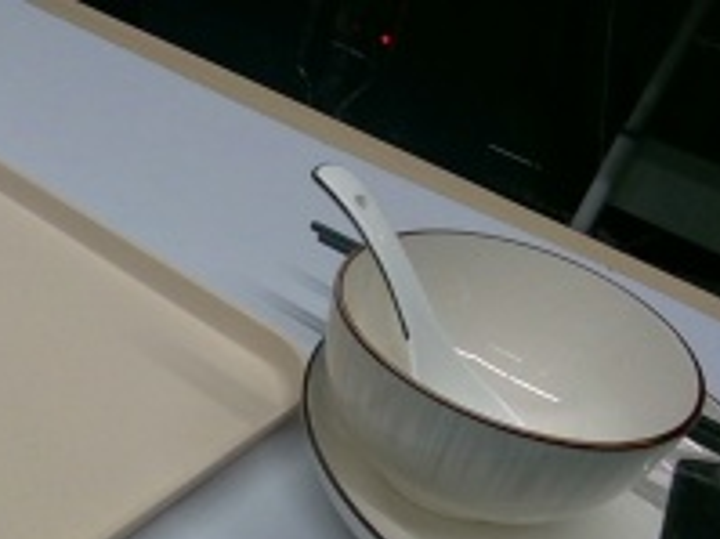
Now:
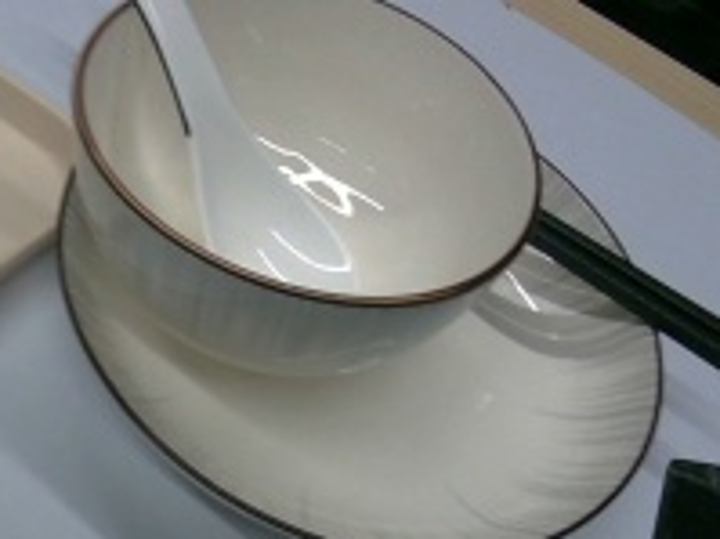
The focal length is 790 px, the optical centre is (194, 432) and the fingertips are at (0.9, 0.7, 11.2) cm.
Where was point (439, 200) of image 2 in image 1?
[609, 395]
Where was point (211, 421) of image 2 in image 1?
out of view
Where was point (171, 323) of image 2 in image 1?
[395, 468]
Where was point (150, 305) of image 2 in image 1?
[380, 456]
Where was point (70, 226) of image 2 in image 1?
[313, 397]
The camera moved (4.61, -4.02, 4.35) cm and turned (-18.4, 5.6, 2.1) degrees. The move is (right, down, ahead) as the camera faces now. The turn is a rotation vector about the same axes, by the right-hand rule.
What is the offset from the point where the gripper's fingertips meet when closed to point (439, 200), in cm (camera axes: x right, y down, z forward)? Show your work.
Match in image 1: (609, 395)
Lens distortion: small
With the camera's turn undone = (609, 395) rotated by (18.4, -5.6, -2.1) degrees = (534, 121)
Disparity in x = 534 - 439 = 95 px
Pixels from centre = 534 - 194 = 340 px
Depth = (focal length * move right - pixels from centre * move ahead) / disparity = (790 * 4.61 - 340 * 4.35) / 95 = (3641.9 - 1479) / 95 = 2162.9 / 95 = 22.8 cm
Right of the camera = (x - centre x) * depth / focal length = (439 - 194) * 22.8 / 790 = 7.1 cm
Down from the camera = (y - centre y) * depth / focal length = (200 - 432) * 22.8 / 790 = -6.7 cm
Offset = (right, down, depth) - fingertips = (7.1, -6.7, 22.8) - (0.9, 0.7, 11.2) = (6.2, -7.4, 11.6) cm
Would closing now pinch that exact spot? no
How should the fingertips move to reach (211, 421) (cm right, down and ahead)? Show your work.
Match in image 1: out of view, so can't triangulate
Estimated depth ≈ 21.0 cm
Right of the camera = (x - centre x) * depth / focal length = (211 - 194) * 21.0 / 790 = 0.5 cm
Down from the camera = (y - centre y) * depth / focal length = (421 - 432) * 21.0 / 790 = -0.3 cm
Offset = (right, down, depth) - fingertips = (0.5, -0.3, 21.0) - (0.9, 0.7, 11.2) = (-0.4, -1.0, 9.8) cm
Would closing now pinch that exact spot? no
